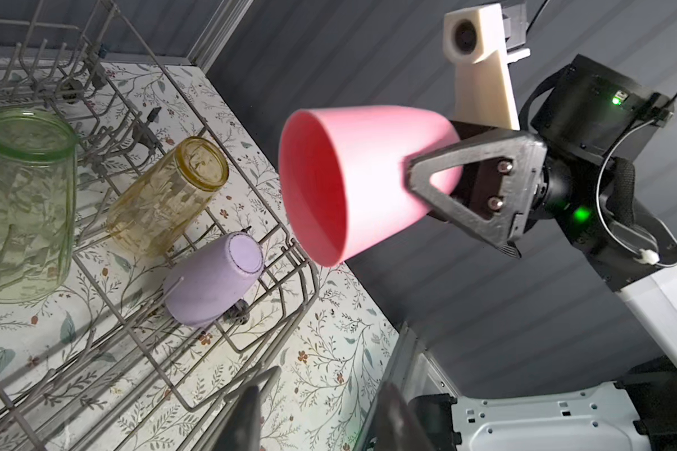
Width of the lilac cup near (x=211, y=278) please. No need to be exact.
Around 7 centimeters
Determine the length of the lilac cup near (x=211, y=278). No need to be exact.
Around 12 centimeters
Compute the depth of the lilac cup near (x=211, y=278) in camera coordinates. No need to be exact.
Around 39 centimeters
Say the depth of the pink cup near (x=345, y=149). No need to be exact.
Around 19 centimeters
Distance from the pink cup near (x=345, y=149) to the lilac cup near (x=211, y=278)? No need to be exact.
Around 26 centimeters
